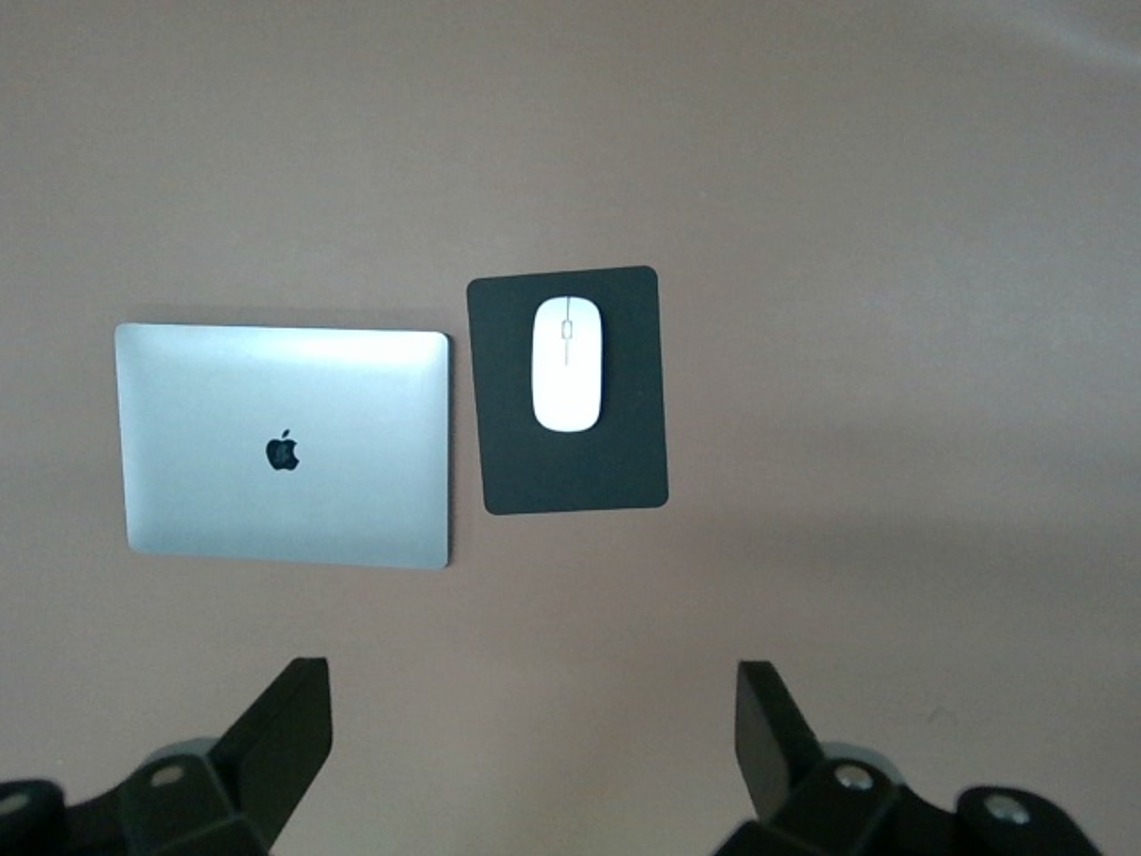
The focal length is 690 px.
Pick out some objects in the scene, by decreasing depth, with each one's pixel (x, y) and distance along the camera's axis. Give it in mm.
- silver laptop: [328, 446]; 617 mm
- black mouse pad: [621, 462]; 612 mm
- white computer mouse: [567, 332]; 581 mm

